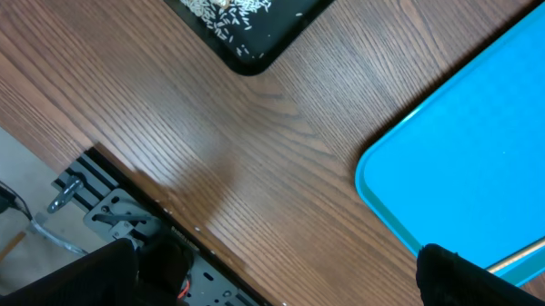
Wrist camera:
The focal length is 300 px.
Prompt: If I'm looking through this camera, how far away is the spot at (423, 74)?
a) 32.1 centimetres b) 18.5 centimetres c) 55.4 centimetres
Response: a

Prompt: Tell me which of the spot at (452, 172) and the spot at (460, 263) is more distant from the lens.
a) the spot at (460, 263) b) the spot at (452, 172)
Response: b

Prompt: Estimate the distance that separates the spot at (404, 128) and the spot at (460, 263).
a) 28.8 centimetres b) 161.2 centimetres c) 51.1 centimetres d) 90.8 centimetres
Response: a

